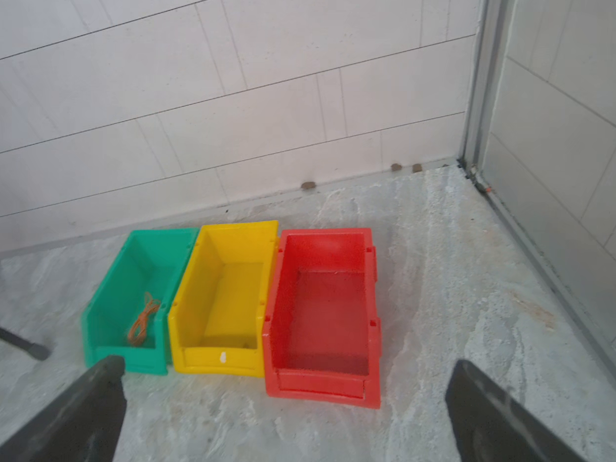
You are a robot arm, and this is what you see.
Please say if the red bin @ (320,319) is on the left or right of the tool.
right
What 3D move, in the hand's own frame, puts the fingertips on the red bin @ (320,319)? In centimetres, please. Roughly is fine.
right 5, down 26, forward 26
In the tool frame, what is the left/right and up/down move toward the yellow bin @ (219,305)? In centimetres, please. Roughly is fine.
left 10, down 28
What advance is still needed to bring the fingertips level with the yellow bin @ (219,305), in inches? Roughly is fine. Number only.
12
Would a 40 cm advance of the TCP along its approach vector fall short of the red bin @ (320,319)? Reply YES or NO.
NO
